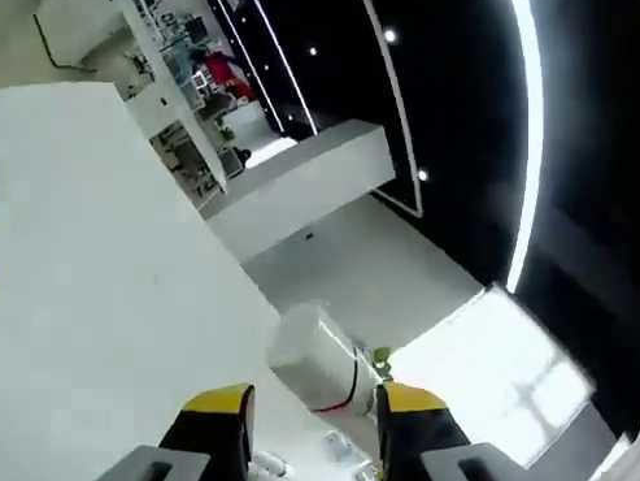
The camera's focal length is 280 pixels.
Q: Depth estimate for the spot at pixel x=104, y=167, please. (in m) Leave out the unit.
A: 0.4
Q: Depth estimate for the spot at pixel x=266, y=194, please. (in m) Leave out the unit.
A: 2.8
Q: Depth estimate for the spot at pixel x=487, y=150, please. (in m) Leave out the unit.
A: 2.1
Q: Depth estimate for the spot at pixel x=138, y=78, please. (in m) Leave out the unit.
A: 3.5
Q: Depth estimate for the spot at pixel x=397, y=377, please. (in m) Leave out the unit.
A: 2.3
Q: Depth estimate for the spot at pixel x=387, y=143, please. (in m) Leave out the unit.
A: 3.0
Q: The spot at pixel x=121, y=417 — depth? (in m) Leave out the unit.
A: 0.2
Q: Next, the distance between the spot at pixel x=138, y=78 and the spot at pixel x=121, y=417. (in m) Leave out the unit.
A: 5.4
